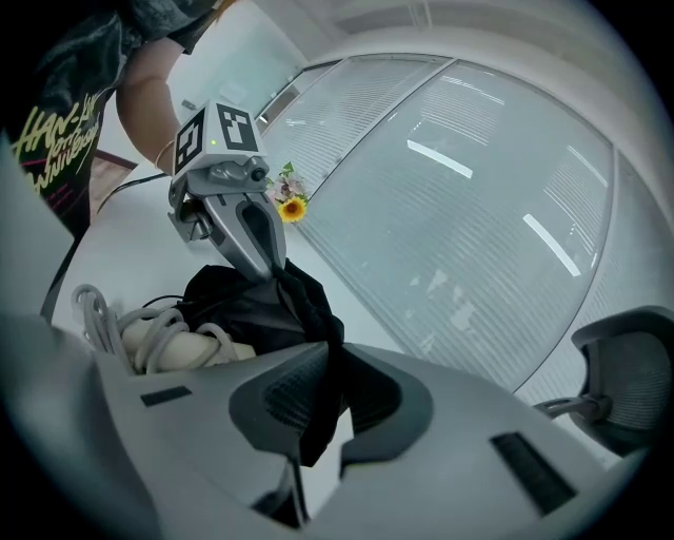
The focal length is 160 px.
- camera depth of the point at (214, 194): 12.1 cm.
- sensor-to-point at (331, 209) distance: 65.8 cm.
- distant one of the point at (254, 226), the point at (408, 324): The point at (408, 324).
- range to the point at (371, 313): 50.7 cm.
